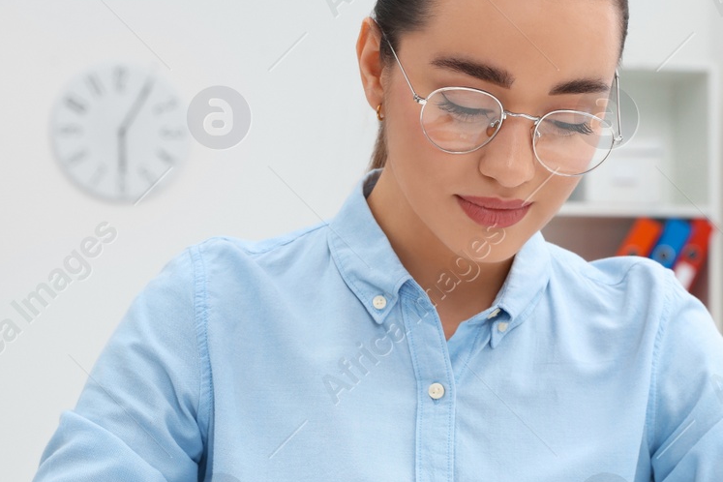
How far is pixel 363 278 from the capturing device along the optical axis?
4.44 ft

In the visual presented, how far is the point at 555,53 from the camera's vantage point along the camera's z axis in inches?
46.8

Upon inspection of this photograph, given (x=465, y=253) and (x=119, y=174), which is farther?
(x=119, y=174)

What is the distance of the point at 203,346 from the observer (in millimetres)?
1298

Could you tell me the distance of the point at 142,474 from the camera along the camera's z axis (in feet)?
3.92

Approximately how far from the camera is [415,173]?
126 cm

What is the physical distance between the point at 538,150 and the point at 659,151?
2.41 metres

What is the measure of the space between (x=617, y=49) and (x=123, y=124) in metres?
2.31

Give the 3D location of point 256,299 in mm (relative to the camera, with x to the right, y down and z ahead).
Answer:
(-108, 60, 1344)

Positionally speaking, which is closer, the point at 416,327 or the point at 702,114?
the point at 416,327

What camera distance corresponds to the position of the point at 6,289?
10.9ft

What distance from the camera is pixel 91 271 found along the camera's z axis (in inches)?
133

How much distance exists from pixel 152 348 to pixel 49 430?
2.13 m

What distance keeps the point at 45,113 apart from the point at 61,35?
0.21m

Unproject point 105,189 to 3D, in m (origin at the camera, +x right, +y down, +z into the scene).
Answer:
(-0.66, -0.13, 3.39)

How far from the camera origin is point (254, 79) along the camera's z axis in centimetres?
351

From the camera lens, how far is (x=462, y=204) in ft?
4.08

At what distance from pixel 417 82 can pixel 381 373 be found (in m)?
0.29

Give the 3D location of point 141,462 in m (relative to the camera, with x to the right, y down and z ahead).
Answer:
(-0.20, 0.20, 1.20)

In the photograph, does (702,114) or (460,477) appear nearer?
(460,477)

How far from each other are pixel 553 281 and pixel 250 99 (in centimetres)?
220
